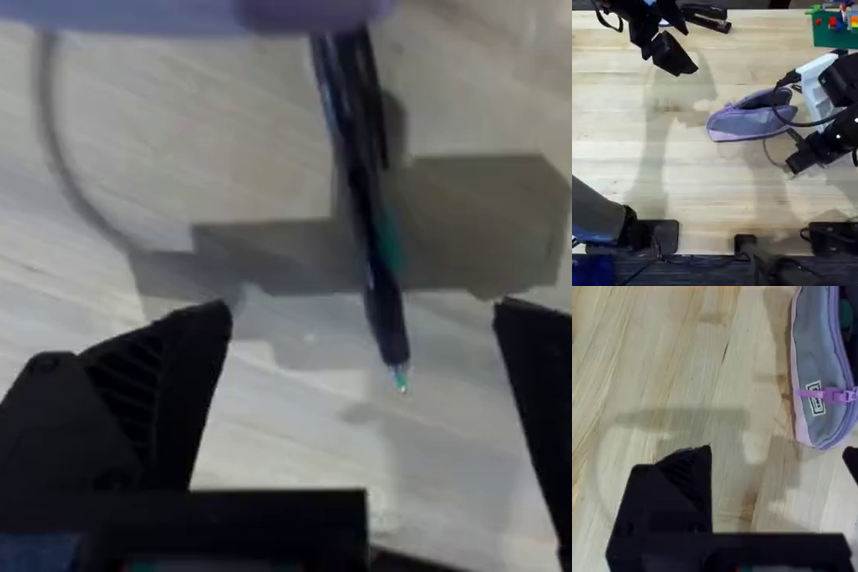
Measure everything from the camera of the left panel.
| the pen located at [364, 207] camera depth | 18.5 centimetres |
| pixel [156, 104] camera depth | 17.8 centimetres |
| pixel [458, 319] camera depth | 21.5 centimetres |
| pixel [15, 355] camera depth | 24.4 centimetres |
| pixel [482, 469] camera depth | 26.7 centimetres |
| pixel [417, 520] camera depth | 29.4 centimetres |
